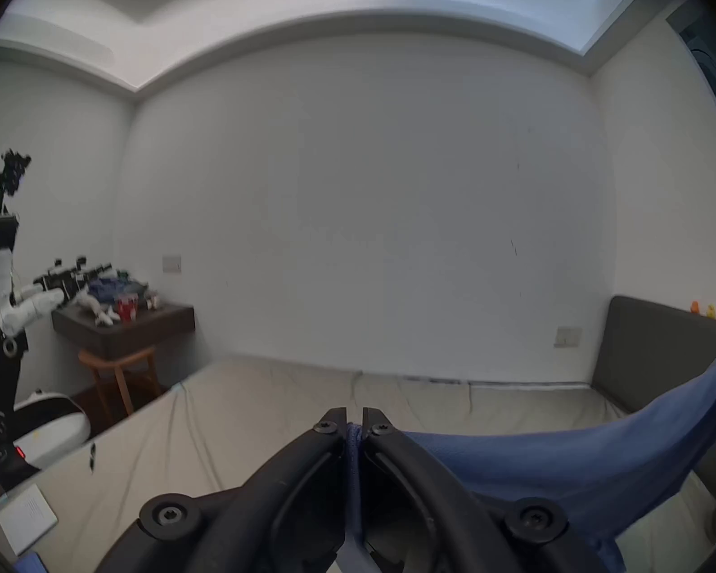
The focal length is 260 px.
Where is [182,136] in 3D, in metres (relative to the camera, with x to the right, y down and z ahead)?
(-1.089, -0.956, 1.181)

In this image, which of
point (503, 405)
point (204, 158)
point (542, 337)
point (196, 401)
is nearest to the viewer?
point (196, 401)

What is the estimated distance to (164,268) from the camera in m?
1.277

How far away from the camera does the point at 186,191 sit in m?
1.203

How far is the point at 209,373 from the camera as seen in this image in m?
0.979

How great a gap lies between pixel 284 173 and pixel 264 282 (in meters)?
0.535

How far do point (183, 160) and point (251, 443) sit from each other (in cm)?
154.3

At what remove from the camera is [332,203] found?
1099mm

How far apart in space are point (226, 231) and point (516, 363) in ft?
5.183

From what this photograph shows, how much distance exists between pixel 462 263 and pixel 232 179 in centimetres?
118.7

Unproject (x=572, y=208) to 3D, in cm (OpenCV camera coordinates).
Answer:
(102.5, -38.8, 91.3)

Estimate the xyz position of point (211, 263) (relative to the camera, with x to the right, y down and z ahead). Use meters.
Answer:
(-0.779, -0.128, 1.221)

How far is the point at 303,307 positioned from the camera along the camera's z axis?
3.831ft

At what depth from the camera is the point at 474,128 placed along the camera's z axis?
0.963m

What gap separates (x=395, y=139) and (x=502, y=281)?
78.3 cm

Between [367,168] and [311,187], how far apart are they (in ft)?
0.869

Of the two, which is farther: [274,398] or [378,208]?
[378,208]

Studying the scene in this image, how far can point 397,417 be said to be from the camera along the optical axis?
803 millimetres

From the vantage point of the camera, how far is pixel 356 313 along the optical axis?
1.133 meters

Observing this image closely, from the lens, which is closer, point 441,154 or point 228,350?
point 441,154

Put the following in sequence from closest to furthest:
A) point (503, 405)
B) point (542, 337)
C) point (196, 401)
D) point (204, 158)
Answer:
point (196, 401)
point (503, 405)
point (542, 337)
point (204, 158)

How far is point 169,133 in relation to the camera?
119.2 centimetres

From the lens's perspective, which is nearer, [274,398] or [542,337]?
[274,398]
